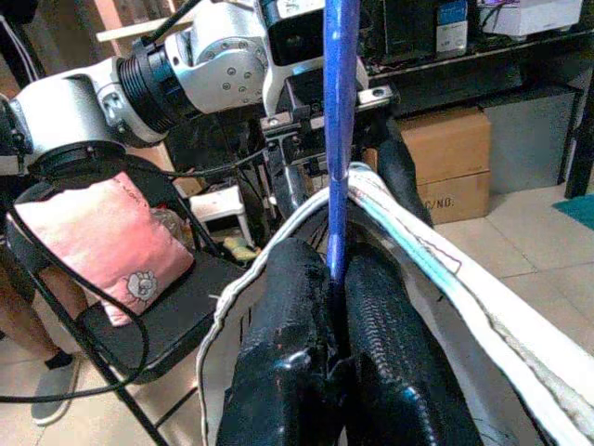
the surface at (290, 134) range from camera - 8.0 inches
d(the surface at (387, 119), the surface at (311, 25)) - 2.6 inches
closer: the surface at (181, 318) or the surface at (311, 25) - the surface at (311, 25)
the surface at (387, 119) observed depth - 8.4 inches
